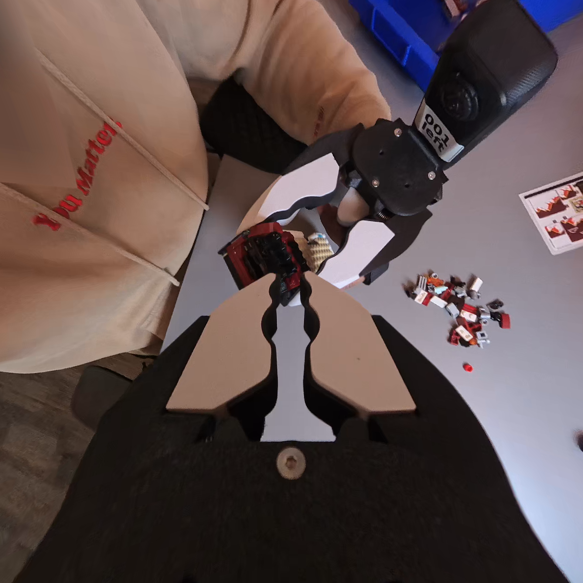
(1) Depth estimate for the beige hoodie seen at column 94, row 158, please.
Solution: 8.8 in
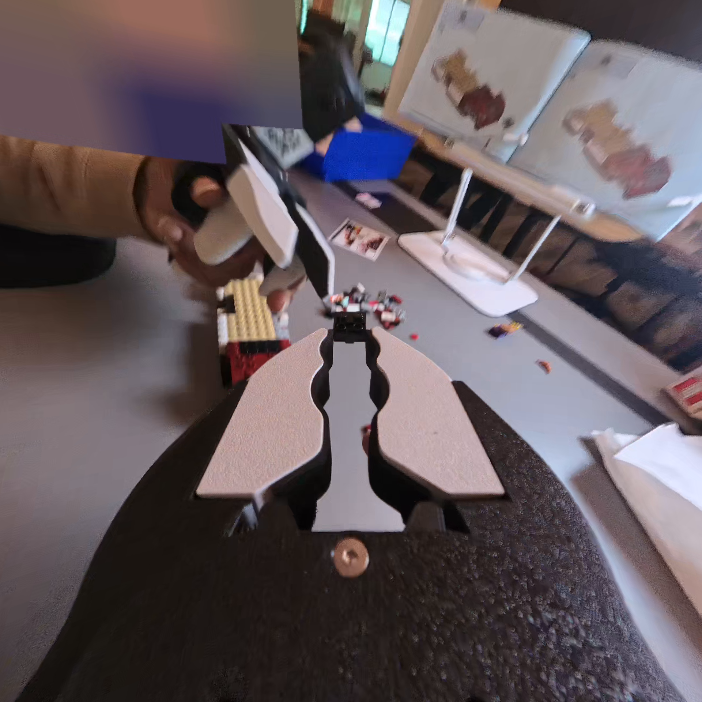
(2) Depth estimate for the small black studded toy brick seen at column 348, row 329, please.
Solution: 5.6 in
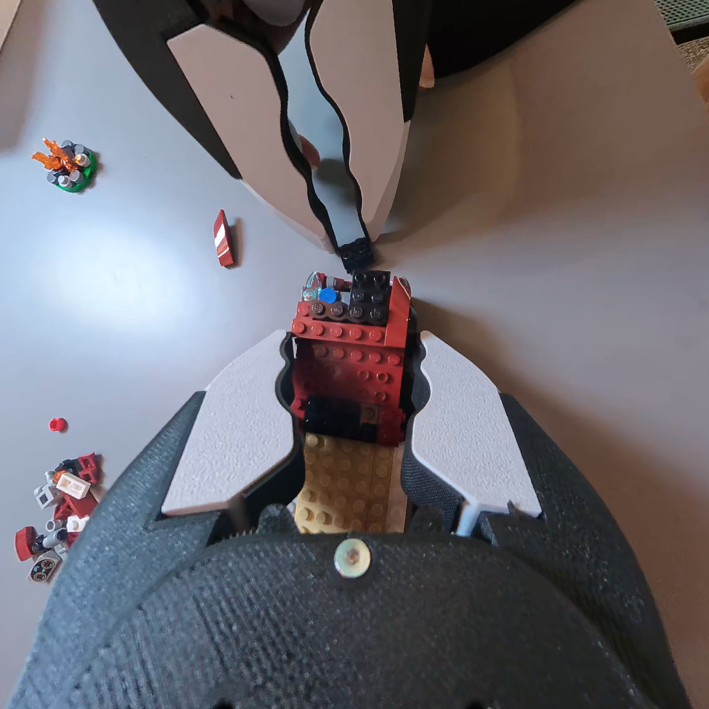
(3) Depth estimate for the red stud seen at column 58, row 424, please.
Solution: 7.0 in
